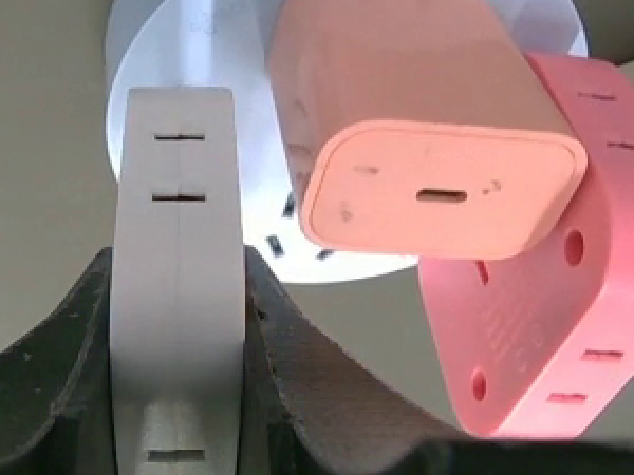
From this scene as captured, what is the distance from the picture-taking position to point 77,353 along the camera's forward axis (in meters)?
0.092

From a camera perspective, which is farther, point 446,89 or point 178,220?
point 446,89

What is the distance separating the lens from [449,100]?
0.418 ft

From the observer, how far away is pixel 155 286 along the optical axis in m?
0.102

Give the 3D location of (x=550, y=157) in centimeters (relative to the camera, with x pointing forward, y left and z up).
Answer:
(13.1, -3.5, 1.2)

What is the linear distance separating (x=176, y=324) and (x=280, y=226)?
0.314 ft

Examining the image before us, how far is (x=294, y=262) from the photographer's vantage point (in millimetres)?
205

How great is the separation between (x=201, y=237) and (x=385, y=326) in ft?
0.581

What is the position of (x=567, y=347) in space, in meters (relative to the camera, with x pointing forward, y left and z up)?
(0.142, -0.040, -0.017)

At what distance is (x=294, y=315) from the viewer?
110mm

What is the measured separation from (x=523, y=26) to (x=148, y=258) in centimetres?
9.4

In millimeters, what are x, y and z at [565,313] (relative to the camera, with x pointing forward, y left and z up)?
(141, -39, -12)

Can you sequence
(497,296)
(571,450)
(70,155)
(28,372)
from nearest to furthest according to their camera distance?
(571,450) < (28,372) < (497,296) < (70,155)

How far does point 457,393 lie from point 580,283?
48 millimetres

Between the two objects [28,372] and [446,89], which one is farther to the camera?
[446,89]

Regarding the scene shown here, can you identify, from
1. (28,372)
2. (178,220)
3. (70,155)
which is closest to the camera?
(28,372)

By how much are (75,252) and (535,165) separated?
14.6 centimetres

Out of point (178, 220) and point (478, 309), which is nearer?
point (178, 220)

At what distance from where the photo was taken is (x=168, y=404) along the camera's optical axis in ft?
0.341

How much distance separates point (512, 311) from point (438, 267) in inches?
1.30

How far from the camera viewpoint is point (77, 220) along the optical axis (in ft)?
0.738

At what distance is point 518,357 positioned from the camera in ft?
0.503

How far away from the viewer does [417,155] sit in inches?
4.96
